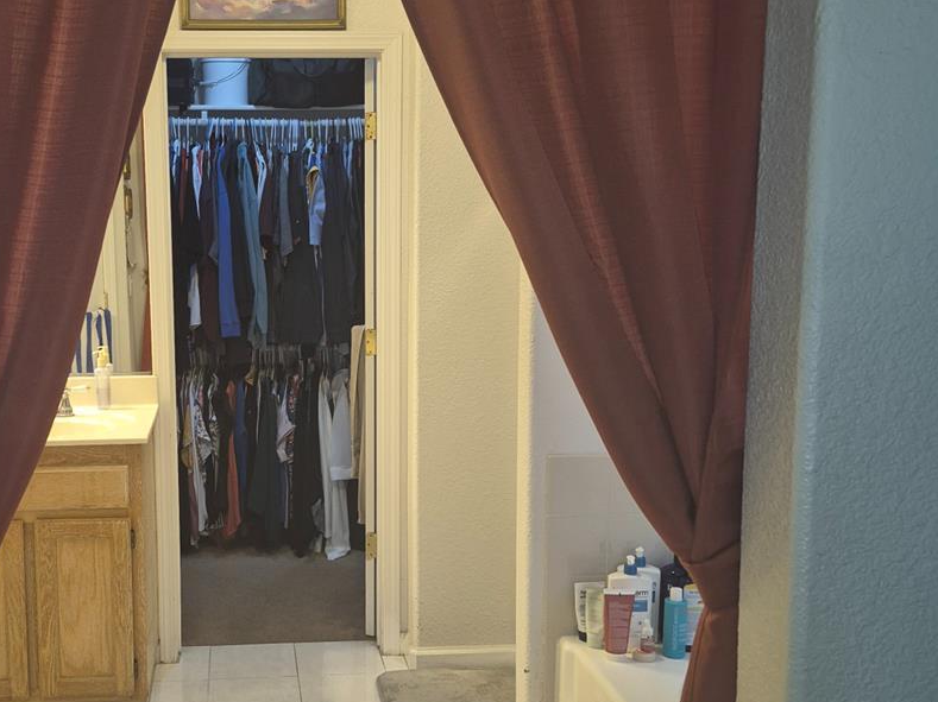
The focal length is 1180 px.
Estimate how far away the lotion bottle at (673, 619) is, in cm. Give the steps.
Edges: (675, 587), (675, 659)
Real size ~ 17.0 cm
Apparent size = 659 - 587 = 72 px
Depth = focal length * real size / apparent size = 1180 * 17.0 / 72 = 278.6 cm
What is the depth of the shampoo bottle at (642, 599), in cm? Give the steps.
Edges: (634, 551), (650, 651)
Real size ~ 24.4 cm
Apparent size = sqrt((650 - 634)**2 + (651 - 551)**2) = 101 px
Depth = focal length * real size / apparent size = 1180 * 24.4 / 101 = 285.1 cm
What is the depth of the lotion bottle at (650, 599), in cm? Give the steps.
Edges: (635, 550), (657, 642)
Real size ~ 23.0 cm
Apparent size = sqrt((657 - 635)**2 + (642 - 550)**2) = 95 px
Depth = focal length * real size / apparent size = 1180 * 23.0 / 95 = 285.7 cm
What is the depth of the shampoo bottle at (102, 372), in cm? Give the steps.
Edges: (102, 345), (103, 409)
Real size ~ 21.4 cm
Apparent size = sqrt((103 - 102)**2 + (409 - 345)**2) = 64 px
Depth = focal length * real size / apparent size = 1180 * 21.4 / 64 = 394.6 cm
